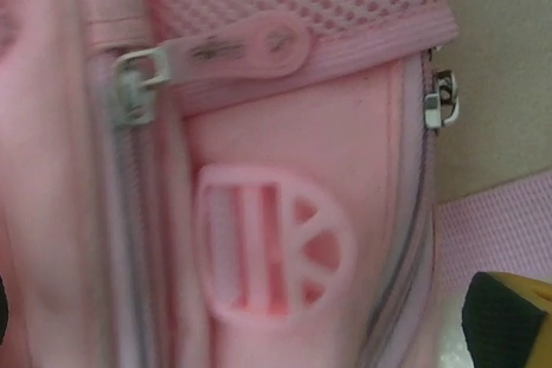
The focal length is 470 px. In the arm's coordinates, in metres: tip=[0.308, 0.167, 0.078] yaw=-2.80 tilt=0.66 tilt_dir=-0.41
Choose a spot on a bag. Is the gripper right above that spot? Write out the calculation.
Bag: at (191, 187)
Spot straight below the gripper: (261, 273)
Offset right in the image ≈ -0.018 m
Offset up in the image ≈ 0.018 m
Image right, in the arm's axes = (cos(yaw), sin(yaw)) = (cos(-2.80), sin(-2.80)) = (-0.942, -0.335)
Image up, in the arm's axes = (-sin(yaw), cos(yaw)) = (0.335, -0.942)
Move = offset right · image right + offset up · image up = -0.018 · (-0.942, -0.335) + 0.018 · (0.335, -0.942) = (0.023, -0.011) m
Goal = tip + move = (0.308, 0.167) + (0.023, -0.011) = (0.331, 0.156) m
Length of the move = √(0.023² + (-0.011)²) = 0.025 m
Lined up (within 0.02 m)? 0.025 ≥ 0.02, so no
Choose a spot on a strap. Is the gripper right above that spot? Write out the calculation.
Strap: at (541, 225)
Spot straight below the gripper: (261, 273)
Offset right in the image ≈ 0.056 m
Offset up in the image ≈ 0.006 m
Image right, in the arm's axes = (cos(yaw), sin(yaw)) = (cos(-2.80), sin(-2.80)) = (-0.942, -0.335)
Image up, in the arm's axes = (-sin(yaw), cos(yaw)) = (0.335, -0.942)
Move = offset right · image right + offset up · image up = 0.056 · (-0.942, -0.335) + 0.006 · (0.335, -0.942) = (-0.051, -0.024) m
Goal = tip + move = (0.308, 0.167) + (-0.051, -0.024) = (0.257, 0.143) m
Length of the move = √((-0.051)² + (-0.024)²) = 0.056 m
Lined up (within 0.02 m)? 0.056 ≥ 0.02, so no
